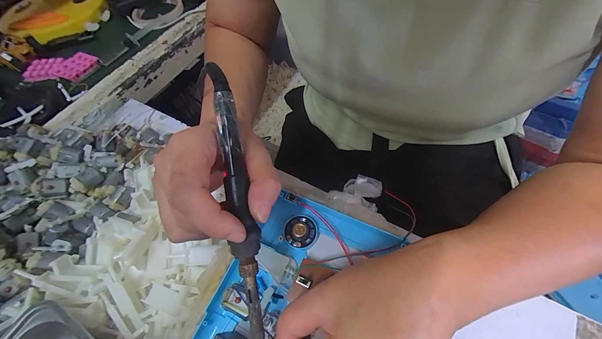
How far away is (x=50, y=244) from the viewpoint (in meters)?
0.263

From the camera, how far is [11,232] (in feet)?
0.869

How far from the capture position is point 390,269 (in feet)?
0.506

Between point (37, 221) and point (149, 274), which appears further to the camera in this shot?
point (37, 221)

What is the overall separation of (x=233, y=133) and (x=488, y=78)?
0.194 metres

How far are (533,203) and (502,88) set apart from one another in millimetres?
90

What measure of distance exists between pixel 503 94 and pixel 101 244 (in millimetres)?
383

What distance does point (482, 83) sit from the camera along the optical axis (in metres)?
0.200

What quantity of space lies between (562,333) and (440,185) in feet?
0.638

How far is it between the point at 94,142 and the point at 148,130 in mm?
65

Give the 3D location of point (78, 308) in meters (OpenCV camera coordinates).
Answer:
(-0.195, 0.121, 0.227)

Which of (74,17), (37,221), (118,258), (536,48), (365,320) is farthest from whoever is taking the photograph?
(74,17)

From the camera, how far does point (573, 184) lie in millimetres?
193

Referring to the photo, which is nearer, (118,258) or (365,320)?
(365,320)

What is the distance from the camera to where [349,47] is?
22.2 cm

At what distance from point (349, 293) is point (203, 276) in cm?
13.6

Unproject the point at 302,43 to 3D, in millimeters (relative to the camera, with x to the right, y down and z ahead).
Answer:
(1, -121, 249)

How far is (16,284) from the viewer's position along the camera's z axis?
0.762 feet

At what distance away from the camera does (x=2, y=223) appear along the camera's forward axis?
0.259 m

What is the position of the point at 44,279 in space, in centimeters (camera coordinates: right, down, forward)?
(-23.1, 9.9, 23.3)

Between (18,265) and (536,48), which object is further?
(18,265)

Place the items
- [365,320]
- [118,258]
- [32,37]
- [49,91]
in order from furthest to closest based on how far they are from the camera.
[32,37] > [49,91] > [118,258] > [365,320]

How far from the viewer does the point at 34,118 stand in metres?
0.367
